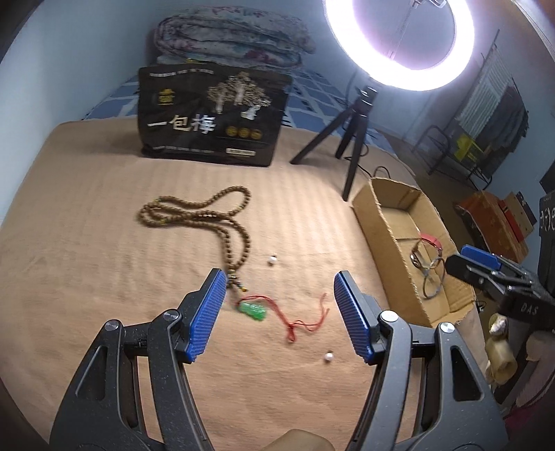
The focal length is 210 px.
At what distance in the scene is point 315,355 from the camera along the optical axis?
195 millimetres

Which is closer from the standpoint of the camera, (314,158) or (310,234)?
(310,234)

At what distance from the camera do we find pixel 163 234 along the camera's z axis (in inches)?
9.21

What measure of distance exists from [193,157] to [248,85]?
14.8 cm

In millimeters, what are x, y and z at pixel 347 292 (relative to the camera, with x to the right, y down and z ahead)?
(33, 35, 94)

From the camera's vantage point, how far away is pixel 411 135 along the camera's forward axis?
5.851 feet

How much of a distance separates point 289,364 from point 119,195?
0.308 metres

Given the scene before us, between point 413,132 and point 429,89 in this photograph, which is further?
point 413,132

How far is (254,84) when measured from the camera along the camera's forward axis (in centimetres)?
26.8

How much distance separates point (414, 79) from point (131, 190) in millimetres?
466

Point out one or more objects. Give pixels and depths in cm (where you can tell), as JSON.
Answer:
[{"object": "black printed bag", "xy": [212, 118], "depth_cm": 29.5}, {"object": "red cord", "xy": [291, 326]}, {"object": "green pendant", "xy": [252, 309], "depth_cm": 21.2}, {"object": "black tripod", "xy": [347, 139], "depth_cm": 39.9}, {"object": "brown bead necklace", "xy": [208, 217]}]

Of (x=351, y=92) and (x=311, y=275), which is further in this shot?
(x=351, y=92)

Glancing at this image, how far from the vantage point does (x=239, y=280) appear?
229 millimetres

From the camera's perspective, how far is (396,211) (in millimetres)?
388

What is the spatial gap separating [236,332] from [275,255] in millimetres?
106

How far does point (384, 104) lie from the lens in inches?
60.72

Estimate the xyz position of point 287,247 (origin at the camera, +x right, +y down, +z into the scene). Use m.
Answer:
(0.012, 0.037, 0.275)

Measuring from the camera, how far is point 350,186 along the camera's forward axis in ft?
1.211
